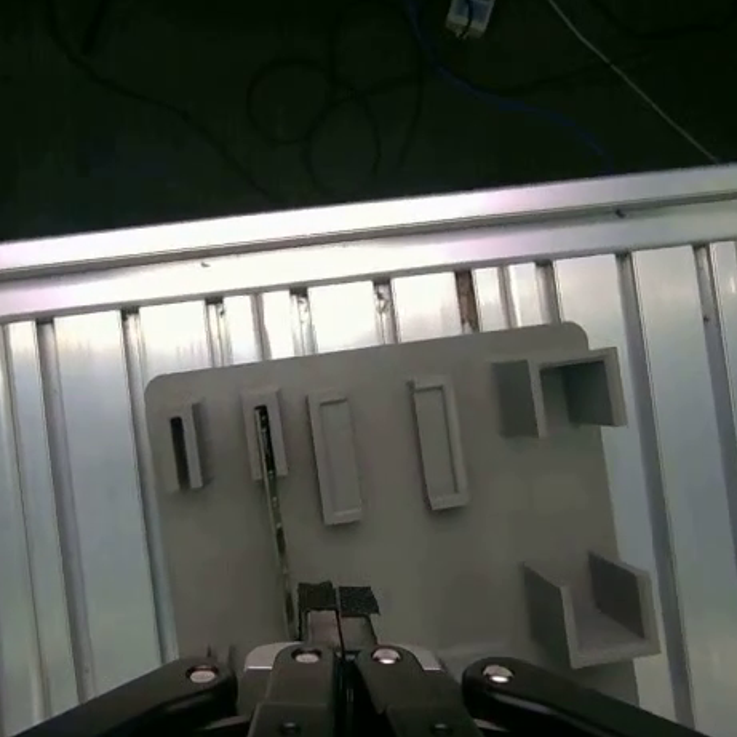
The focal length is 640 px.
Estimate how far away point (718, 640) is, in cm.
30.0
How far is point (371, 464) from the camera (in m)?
0.29
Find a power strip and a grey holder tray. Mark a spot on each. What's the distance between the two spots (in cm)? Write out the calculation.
Power strip: pixel (470, 13), depth ~ 114.6 cm
Grey holder tray: pixel (442, 469), depth ~ 28.2 cm
Offset in the image plane ~ 73.7 cm
Depth offset = 114.6 - 28.2 = 86.4 cm
Straight-line distance = sqrt(offset in the image plane**2 + depth offset**2) = sqrt(73.7**2 + 86.4**2) = 113.6 cm
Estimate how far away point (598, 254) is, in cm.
30.7
